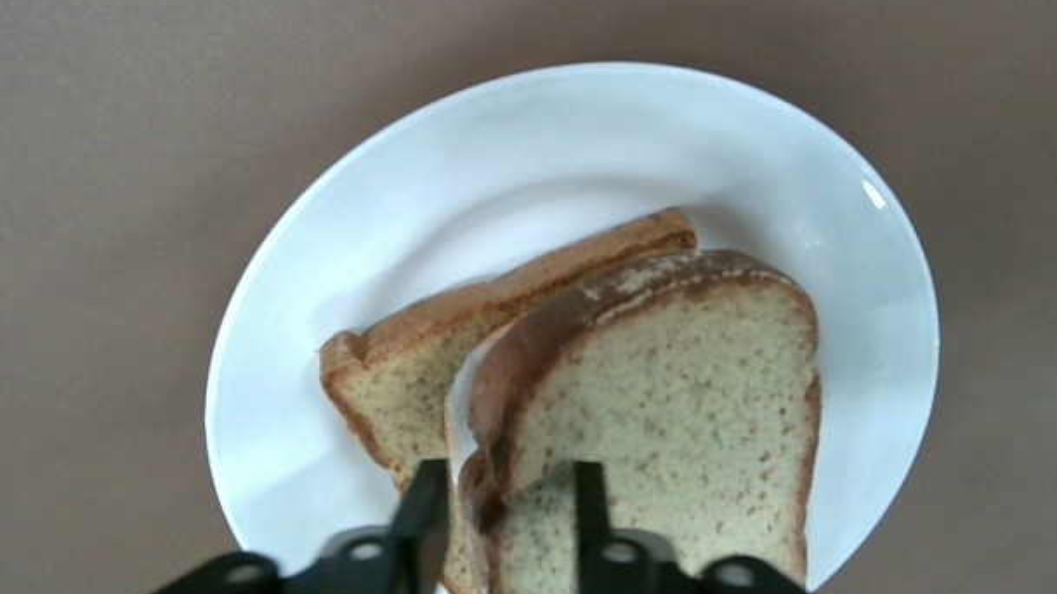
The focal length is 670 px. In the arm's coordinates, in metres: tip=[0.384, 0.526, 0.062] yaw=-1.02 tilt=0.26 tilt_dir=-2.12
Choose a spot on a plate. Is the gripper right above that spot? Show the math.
Plate: at (523, 171)
Going straight down, the gripper lands at: (515, 501)
Error right in the image ≈ 0.007 m
Error up in the image ≈ 0.071 m
Image right, in the arm's axes = (cos(yaw), sin(yaw)) = (cos(-1.02), sin(-1.02)) = (0.523, -0.852)
Image up, in the arm's axes = (-sin(yaw), cos(yaw)) = (0.852, 0.523)
Move = error right * image right + error up * image up = 0.007 * (0.523, -0.852) + 0.071 * (0.852, 0.523) = (0.064, 0.031) m
Goal = tip + move = (0.384, 0.526) + (0.064, 0.031) = (0.448, 0.557) m
Distance to move = sqrt(0.064^2 + 0.031^2) = 0.071 m
Lined up (within 0.02 m)? 0.071 >= 0.02, so no
